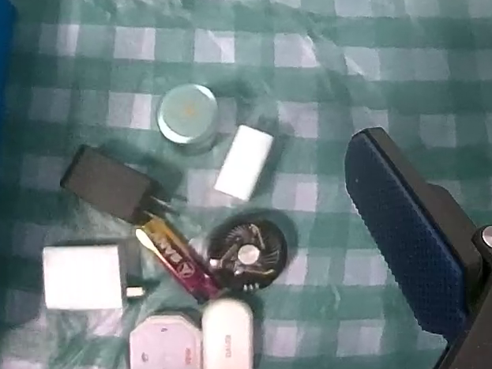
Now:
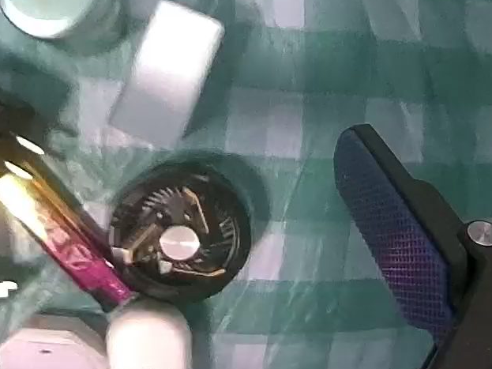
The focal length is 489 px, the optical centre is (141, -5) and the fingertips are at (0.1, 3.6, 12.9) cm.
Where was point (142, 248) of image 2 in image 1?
[227, 259]
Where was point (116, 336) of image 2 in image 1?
[208, 316]
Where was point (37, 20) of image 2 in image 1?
[180, 136]
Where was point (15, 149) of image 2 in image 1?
[154, 207]
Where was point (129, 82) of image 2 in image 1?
[219, 170]
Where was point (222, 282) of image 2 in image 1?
[272, 278]
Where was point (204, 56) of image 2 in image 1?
[261, 154]
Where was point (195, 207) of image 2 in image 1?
[256, 234]
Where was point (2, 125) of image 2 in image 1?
[148, 193]
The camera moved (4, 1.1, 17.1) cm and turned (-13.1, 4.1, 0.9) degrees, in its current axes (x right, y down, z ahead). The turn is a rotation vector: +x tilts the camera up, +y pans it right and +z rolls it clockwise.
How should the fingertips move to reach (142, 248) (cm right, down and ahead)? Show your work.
Match in image 1: (227, 259)
Lens distortion: too large to triangulate
Depth ≈ 17.9 cm
Right of the camera ≈ 0.0 cm
Down from the camera ≈ 10.2 cm
Offset = (right, down, depth) − fingertips = (0.0, 10.2, 17.9) − (0.1, 3.6, 12.9) = (-0.1, 6.6, 5.0) cm
Between the fingers? no
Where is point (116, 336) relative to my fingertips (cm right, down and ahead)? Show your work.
Match in image 1: (208, 316)
Lens distortion: too large to triangulate
Depth ≈ 17.3 cm
Right of the camera ≈ -1.1 cm
Down from the camera ≈ 14.7 cm
Offset = (right, down, depth) − fingertips = (-1.1, 14.7, 17.3) − (0.1, 3.6, 12.9) = (-1.2, 11.1, 4.4) cm
Between the fingers? no
